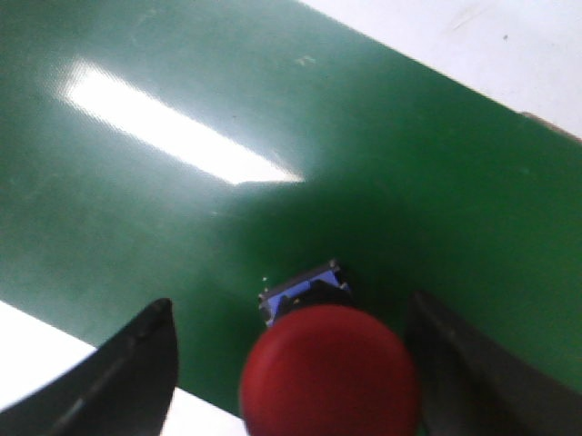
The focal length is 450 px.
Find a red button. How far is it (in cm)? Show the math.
Pixel: (328, 372)
Edges: (244, 370), (414, 370)
Size in pixels = 414 − 244 = 170 px
Real size ≈ 3.5 cm
Depth = focal length × real size / size in pixels = 450 × 3.5 / 170 = 9.3 cm
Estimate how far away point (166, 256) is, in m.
0.167
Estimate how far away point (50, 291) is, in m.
0.168
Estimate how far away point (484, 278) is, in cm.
16.8
